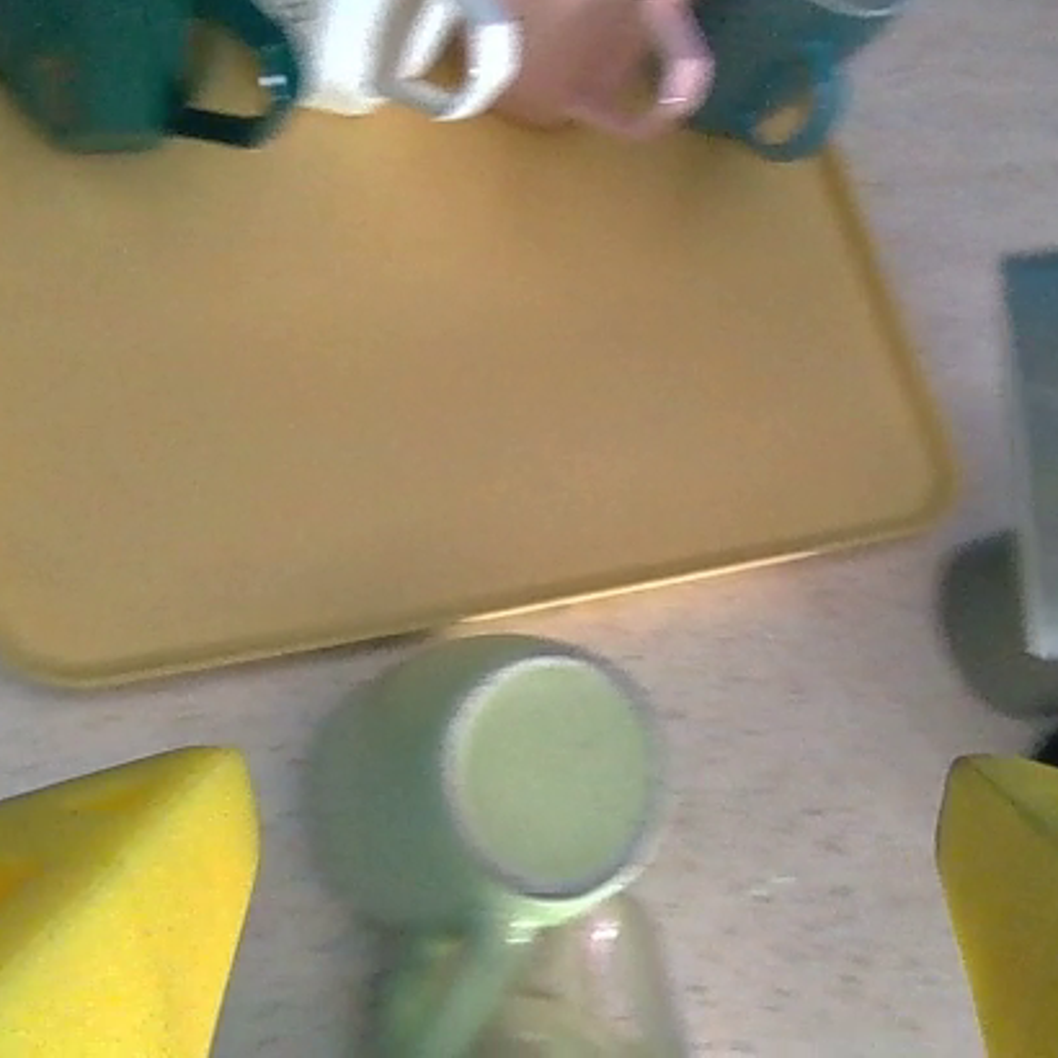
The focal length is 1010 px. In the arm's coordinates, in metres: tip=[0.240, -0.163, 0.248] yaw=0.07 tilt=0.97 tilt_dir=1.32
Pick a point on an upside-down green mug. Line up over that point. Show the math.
Upside-down green mug: pixel (507, 801)
Spot straight below the gripper: (257, 858)
Offset right in the picture: about 0.040 m
Offset up in the picture: about 0.011 m
Picture right, in the arm's axes = (cos(yaw), sin(yaw)) = (cos(0.07), sin(0.07)) = (0.998, 0.070)
Picture up, in the arm's axes = (-sin(yaw), cos(yaw)) = (-0.070, 0.998)
Move = offset right * picture right + offset up * picture up = 0.040 * (0.998, 0.070) + 0.011 * (-0.070, 0.998) = (0.039, 0.014) m
Target = tip + move = (0.240, -0.163) + (0.039, 0.014) = (0.279, -0.149) m
Length of the move = sqrt(0.039^2 + 0.014^2) = 0.041 m
Lined up before moving (within 0.02 m)? 0.041 >= 0.02, so no
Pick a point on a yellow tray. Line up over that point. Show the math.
Yellow tray: pixel (403, 390)
Spot straight below the gripper: (257, 858)
Offset right in the picture: about 0.029 m
Offset up in the picture: about 0.156 m
Picture right, in the arm's axes = (cos(yaw), sin(yaw)) = (cos(0.07), sin(0.07)) = (0.998, 0.070)
Picture up, in the arm's axes = (-sin(yaw), cos(yaw)) = (-0.070, 0.998)
Move = offset right * picture right + offset up * picture up = 0.029 * (0.998, 0.070) + 0.156 * (-0.070, 0.998) = (0.018, 0.158) m
Target = tip + move = (0.240, -0.163) + (0.018, 0.158) = (0.258, -0.005) m
Length of the move = sqrt(0.018^2 + 0.158^2) = 0.159 m
Lined up before moving (within 0.02 m)? 0.159 >= 0.02, so no
